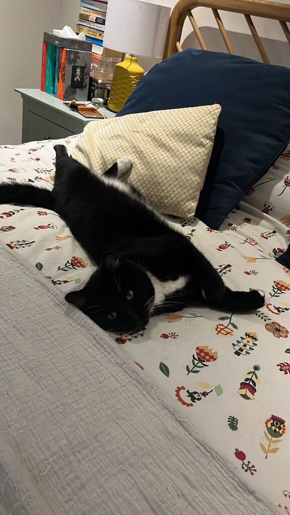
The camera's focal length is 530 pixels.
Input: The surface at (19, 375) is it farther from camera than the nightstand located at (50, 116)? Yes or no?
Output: no
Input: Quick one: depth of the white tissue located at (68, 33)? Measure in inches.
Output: Roughly 84.1in from the viewpoint.
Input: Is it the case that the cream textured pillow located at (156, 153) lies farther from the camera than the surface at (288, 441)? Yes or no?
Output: yes
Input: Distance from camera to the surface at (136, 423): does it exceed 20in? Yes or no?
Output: yes
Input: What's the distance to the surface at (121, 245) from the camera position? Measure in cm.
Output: About 131.0cm from the camera.
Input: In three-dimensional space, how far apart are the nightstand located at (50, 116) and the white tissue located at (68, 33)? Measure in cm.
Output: About 34.8cm.
